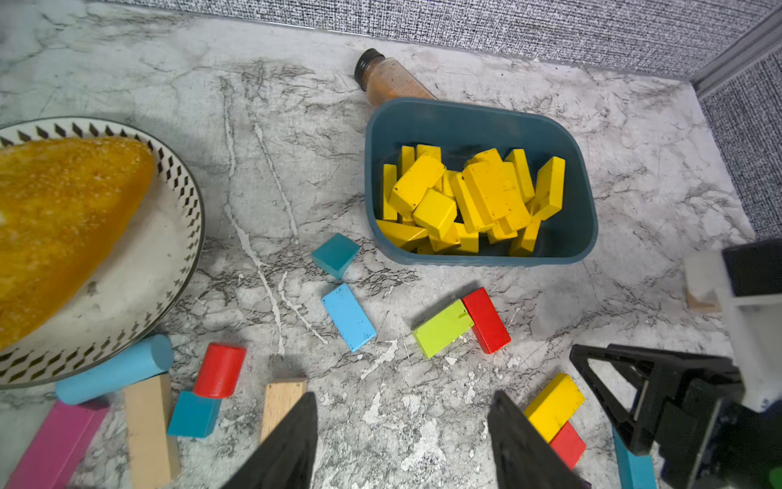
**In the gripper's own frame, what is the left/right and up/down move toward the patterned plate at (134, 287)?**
The sideways and vertical offset from the gripper's axis to the patterned plate at (134, 287) is 22.8 cm to the left and 4.6 cm down.

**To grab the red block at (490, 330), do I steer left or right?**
Right, that's it.

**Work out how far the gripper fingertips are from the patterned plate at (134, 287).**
The fingertips are 26.9 cm from the patterned plate.

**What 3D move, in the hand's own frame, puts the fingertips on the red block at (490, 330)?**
Measured from the fingertips in the gripper's own frame, the red block at (490, 330) lies 9.3 cm to the right, 10.7 cm down and 15.2 cm forward.

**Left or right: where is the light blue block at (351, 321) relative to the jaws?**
Left for the light blue block at (351, 321).

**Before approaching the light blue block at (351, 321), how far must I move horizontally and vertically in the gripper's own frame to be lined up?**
You'd move 4.5 cm to the left and 8.5 cm down.

